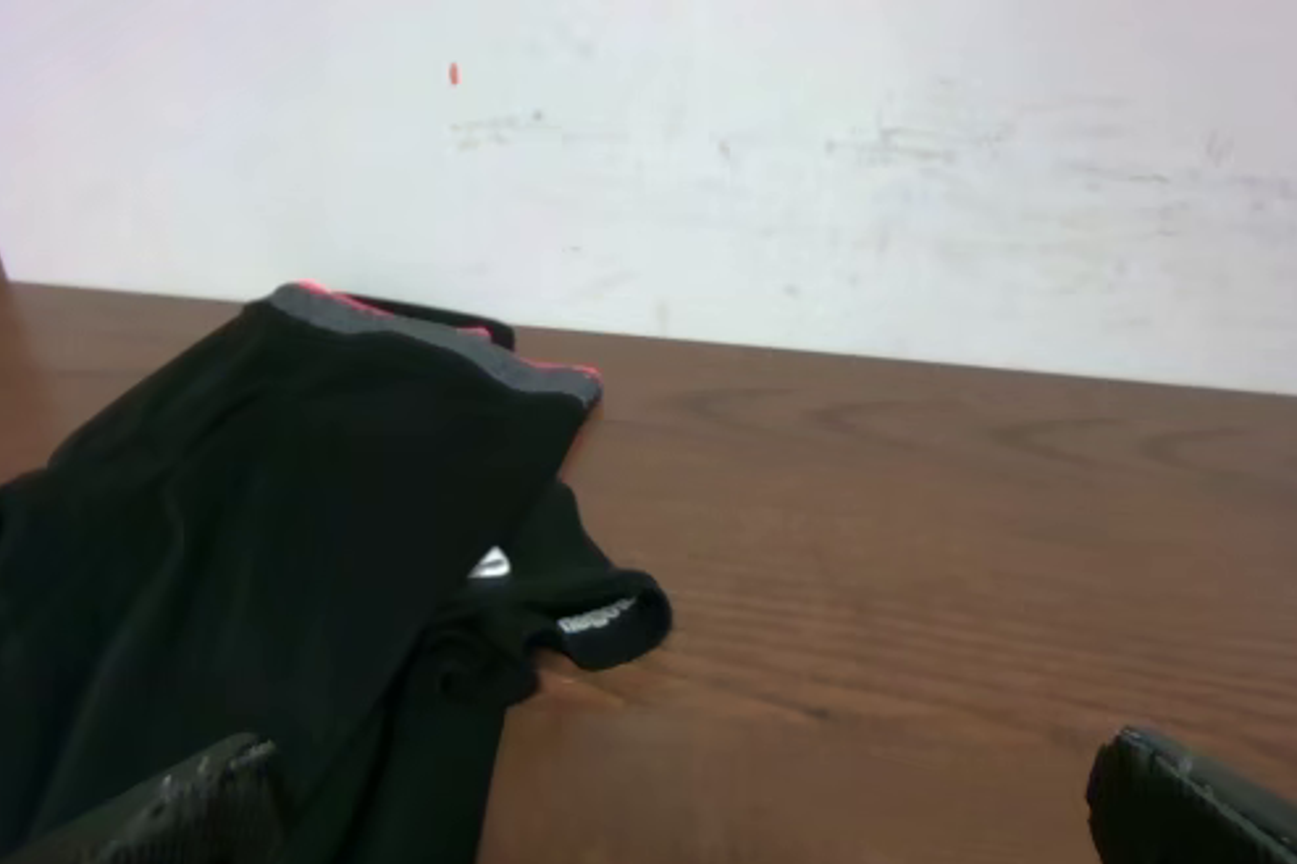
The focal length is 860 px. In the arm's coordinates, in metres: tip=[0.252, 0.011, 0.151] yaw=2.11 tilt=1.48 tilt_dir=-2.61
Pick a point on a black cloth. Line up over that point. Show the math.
Black cloth: pixel (195, 589)
Going straight down, the gripper lands: below the picture
Offset right in the picture ≈ -0.173 m
Offset up in the picture ≈ 0.180 m
Picture right, in the arm's axes = (cos(yaw), sin(yaw)) = (cos(2.11), sin(2.11)) = (-0.513, 0.858)
Picture up, in the arm's axes = (-sin(yaw), cos(yaw)) = (-0.858, -0.513)
Move = offset right × picture right + offset up × picture up = -0.173 × (-0.513, 0.858) + 0.180 × (-0.858, -0.513) = (-0.066, -0.241) m
Goal = tip + move = (0.252, 0.011) + (-0.066, -0.241) = (0.186, -0.230) m
Length of the move = √((-0.066)² + (-0.241)²) = 0.250 m
Lined up already (within 0.02 m)? 0.250 ≥ 0.02, so no
